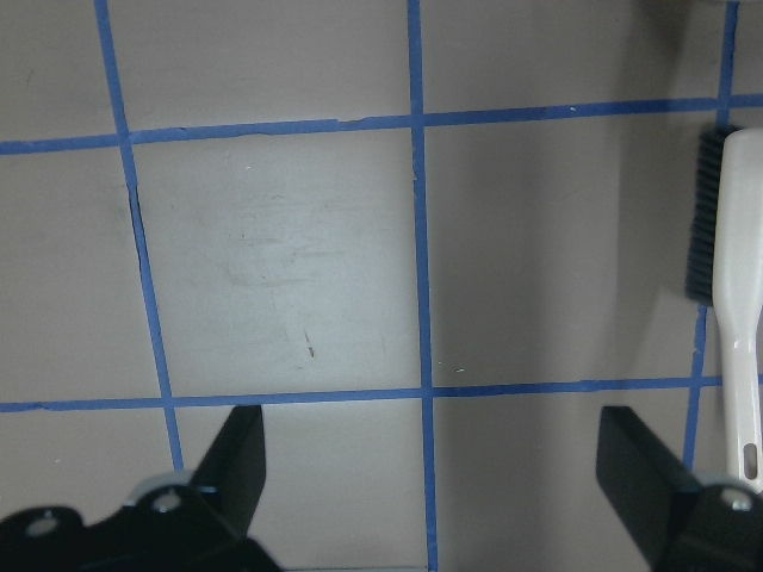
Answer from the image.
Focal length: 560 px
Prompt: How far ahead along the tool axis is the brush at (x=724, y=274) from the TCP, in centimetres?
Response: 26.3 cm.

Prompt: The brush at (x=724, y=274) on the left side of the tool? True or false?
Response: False.

